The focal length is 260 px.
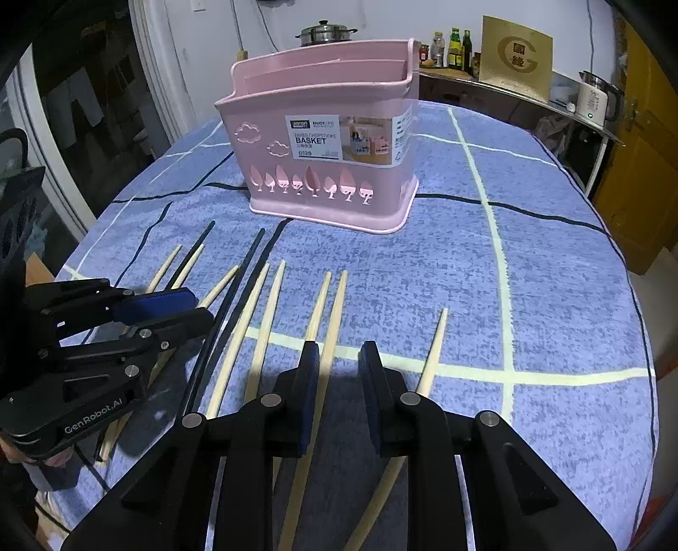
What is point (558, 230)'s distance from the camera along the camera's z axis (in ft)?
0.555

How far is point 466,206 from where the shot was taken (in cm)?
20.0

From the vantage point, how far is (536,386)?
106 millimetres

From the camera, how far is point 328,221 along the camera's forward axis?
0.202 m

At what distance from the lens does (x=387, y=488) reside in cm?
9.1

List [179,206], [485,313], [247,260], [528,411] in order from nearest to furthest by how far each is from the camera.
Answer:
[528,411]
[485,313]
[247,260]
[179,206]

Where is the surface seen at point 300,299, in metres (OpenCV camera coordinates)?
(-0.023, 0.009, 0.161)

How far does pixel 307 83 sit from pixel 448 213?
0.505 feet

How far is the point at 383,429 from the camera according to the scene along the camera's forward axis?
0.068 metres

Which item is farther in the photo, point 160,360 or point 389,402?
point 160,360

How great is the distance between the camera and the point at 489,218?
187 mm

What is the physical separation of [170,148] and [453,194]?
59.7 centimetres

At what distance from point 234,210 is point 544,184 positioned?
34.8 cm

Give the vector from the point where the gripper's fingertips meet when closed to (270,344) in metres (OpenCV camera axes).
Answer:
(-0.040, -0.002, 0.015)

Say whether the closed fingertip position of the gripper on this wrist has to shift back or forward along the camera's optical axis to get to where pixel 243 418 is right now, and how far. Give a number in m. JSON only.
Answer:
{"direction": "back", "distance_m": 0.062}

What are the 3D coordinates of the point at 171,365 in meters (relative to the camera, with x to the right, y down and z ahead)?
(-0.109, 0.053, 0.141)

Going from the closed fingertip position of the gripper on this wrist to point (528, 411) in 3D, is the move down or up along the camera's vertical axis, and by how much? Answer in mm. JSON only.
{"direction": "down", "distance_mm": 31}

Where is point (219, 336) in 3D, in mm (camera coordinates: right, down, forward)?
(-75, 33, 151)

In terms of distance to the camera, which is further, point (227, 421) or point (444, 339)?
point (444, 339)

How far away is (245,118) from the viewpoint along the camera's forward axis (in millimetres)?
152

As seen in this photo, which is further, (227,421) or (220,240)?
(220,240)

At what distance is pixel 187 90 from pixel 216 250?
1.128 metres

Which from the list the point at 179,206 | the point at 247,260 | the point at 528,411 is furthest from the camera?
the point at 179,206

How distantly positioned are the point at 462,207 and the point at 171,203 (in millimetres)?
310

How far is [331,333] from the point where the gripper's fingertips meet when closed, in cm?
1.7

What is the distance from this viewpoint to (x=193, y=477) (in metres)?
0.045

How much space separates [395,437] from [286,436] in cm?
3.2
